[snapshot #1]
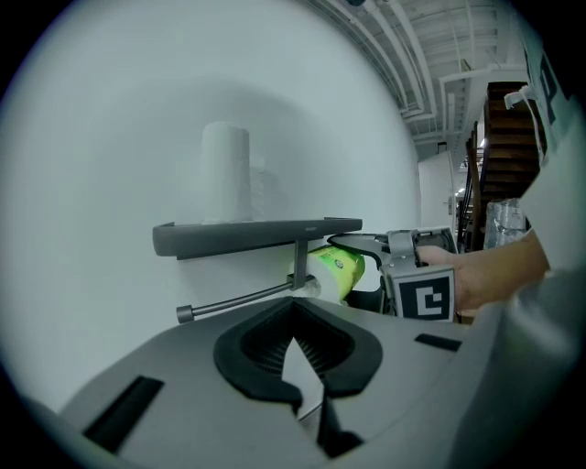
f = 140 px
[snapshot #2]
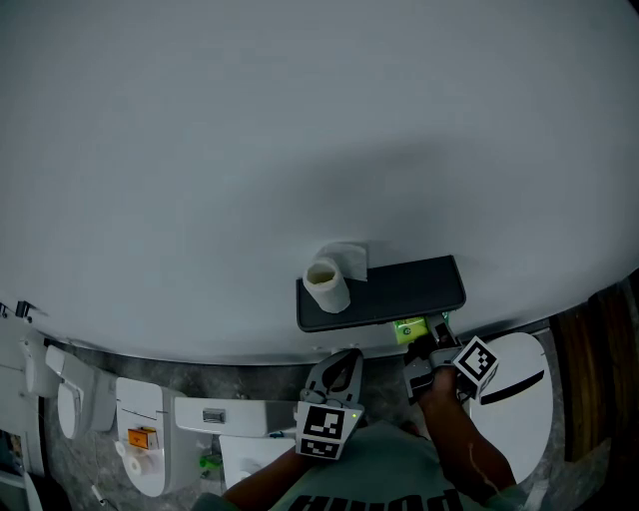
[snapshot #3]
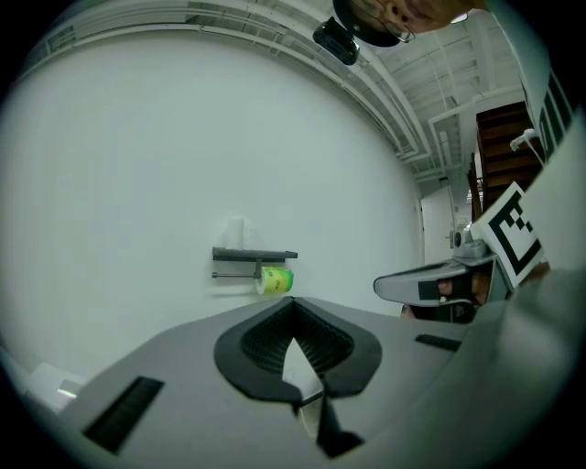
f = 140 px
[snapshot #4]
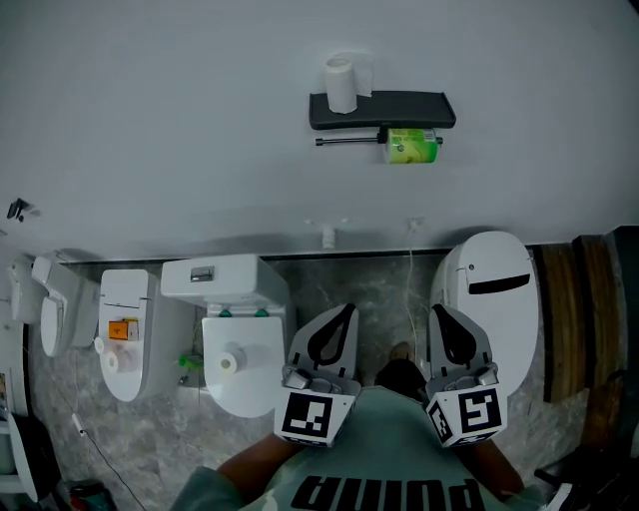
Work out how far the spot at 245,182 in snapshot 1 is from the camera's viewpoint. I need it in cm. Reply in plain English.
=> It's about 13 cm away.
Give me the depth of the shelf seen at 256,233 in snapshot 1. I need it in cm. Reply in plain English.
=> Roughly 11 cm from the viewpoint.
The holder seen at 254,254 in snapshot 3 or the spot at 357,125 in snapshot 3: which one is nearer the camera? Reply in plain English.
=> Should be the holder seen at 254,254 in snapshot 3.
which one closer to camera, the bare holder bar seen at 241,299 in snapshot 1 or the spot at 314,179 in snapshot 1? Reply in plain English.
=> It's the bare holder bar seen at 241,299 in snapshot 1.
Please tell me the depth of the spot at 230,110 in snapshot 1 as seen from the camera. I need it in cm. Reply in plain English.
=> That's 16 cm.
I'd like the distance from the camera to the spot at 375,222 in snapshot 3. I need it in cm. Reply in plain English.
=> Approximately 99 cm.
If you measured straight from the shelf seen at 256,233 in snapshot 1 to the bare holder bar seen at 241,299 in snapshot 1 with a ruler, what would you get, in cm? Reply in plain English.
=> Looks like 8 cm.
